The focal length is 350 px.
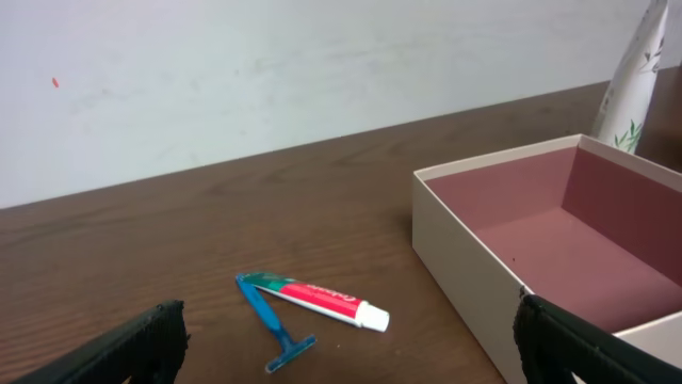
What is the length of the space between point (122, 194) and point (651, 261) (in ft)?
2.162

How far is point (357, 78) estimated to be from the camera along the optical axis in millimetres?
594

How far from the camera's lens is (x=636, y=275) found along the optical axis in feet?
0.995

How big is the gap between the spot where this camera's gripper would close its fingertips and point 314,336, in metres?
0.209

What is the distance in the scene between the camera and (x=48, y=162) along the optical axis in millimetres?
514

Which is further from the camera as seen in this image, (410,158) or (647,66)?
(410,158)

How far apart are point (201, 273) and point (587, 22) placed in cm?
82.1

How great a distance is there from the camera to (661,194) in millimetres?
285

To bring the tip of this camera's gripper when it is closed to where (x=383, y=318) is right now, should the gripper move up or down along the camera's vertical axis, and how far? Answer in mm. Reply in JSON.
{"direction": "down", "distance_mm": 68}

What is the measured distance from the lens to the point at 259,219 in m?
0.439

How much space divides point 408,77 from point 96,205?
54.5 cm

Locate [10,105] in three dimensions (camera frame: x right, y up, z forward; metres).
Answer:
(-0.454, 0.119, 0.466)

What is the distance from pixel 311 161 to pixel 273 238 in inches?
7.68

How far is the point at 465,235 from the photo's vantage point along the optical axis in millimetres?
242

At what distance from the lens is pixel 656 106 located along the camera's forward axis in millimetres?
631

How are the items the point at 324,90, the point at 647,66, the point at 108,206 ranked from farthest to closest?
the point at 324,90 > the point at 108,206 > the point at 647,66

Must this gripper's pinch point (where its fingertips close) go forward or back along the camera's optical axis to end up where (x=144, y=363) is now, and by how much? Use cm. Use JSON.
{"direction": "back", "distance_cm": 1.8}

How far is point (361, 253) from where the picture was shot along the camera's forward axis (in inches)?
14.50

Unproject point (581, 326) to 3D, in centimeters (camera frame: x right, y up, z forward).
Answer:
(5.0, -2.8, 7.3)

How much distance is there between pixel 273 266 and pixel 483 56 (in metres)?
0.550

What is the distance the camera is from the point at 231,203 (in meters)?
0.478

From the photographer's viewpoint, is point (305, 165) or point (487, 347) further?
point (305, 165)

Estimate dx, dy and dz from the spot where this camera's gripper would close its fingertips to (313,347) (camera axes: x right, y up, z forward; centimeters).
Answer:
(-2.3, -9.0, 18.2)

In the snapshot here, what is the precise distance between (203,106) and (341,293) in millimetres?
393

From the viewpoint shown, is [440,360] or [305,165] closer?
[440,360]

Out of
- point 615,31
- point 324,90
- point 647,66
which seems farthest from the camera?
point 615,31

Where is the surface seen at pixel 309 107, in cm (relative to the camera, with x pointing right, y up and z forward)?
(-5.9, 14.6, 59.3)
